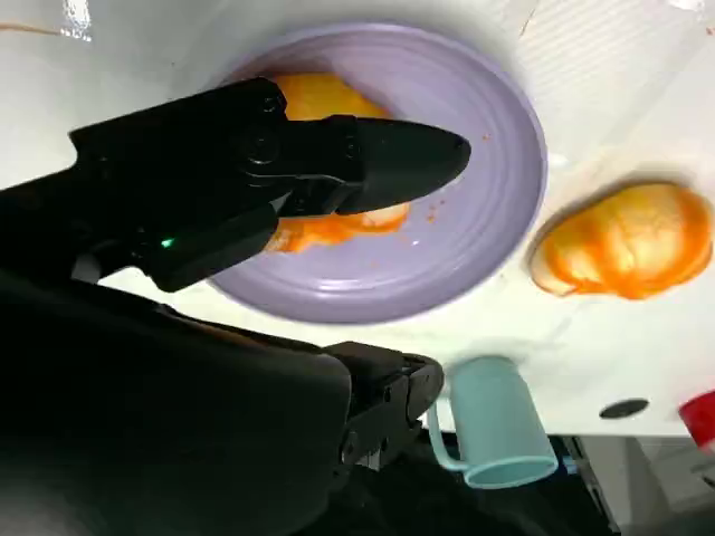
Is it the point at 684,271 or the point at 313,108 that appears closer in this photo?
the point at 313,108

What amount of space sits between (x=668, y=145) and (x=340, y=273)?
0.204 meters

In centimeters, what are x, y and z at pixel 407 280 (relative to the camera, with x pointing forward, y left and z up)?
(29.6, -3.3, -0.6)

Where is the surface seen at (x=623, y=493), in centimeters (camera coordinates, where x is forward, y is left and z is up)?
(140.5, -86.2, -71.7)

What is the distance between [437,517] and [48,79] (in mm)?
764

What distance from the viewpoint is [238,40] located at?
0.610ft

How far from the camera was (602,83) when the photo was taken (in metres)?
0.212

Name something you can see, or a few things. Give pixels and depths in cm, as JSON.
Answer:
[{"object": "orange-glazed bread roll", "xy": [318, 228], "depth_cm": 23.5}]

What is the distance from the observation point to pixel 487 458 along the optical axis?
34.7 centimetres

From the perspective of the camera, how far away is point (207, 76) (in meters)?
0.196

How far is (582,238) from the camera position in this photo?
26.0cm

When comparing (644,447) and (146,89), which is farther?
(644,447)

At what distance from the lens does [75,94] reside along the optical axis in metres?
0.197

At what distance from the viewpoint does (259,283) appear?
283 millimetres

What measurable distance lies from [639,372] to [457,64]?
0.405m

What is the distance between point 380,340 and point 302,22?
0.249m

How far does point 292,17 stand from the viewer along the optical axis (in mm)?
181

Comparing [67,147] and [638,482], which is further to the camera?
[638,482]
